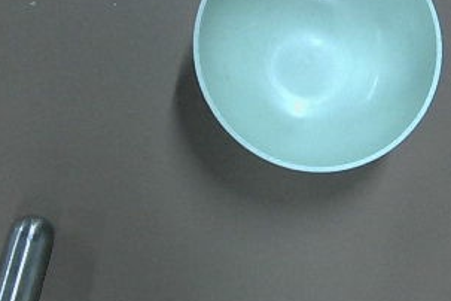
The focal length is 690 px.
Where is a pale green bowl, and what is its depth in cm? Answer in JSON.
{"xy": [316, 35], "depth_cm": 41.3}
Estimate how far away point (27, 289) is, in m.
0.38
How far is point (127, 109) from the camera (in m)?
0.41
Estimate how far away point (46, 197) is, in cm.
39.7
